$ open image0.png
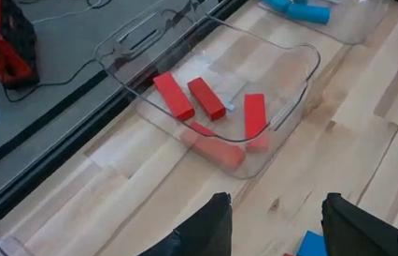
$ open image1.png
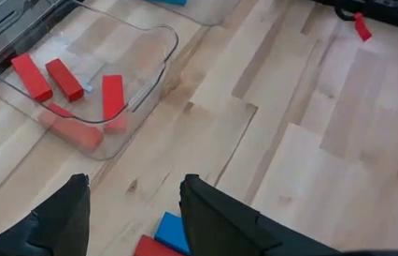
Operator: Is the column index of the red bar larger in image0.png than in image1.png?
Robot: Yes
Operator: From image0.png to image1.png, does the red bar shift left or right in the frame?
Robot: Left
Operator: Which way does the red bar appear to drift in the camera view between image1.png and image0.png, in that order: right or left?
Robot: Right
